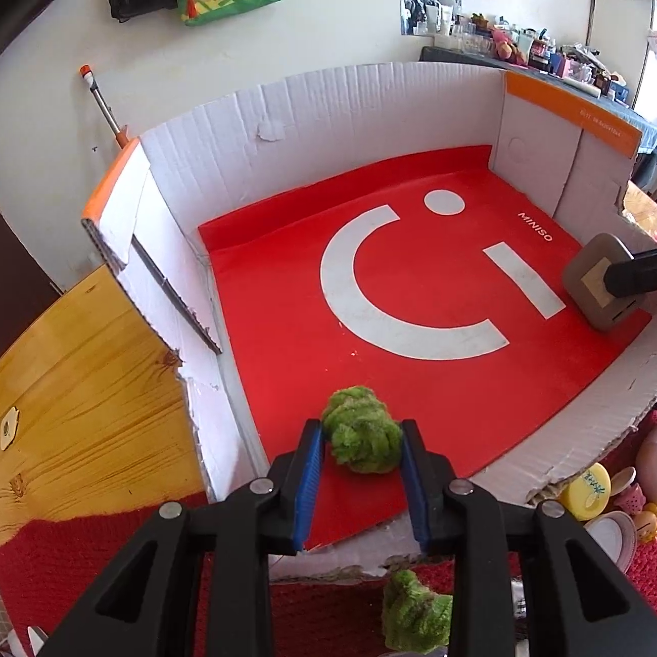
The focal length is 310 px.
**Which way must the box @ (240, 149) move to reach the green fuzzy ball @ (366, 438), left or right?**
right

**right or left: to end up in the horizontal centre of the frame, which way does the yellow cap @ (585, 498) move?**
left

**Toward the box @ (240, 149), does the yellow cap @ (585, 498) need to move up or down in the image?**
up

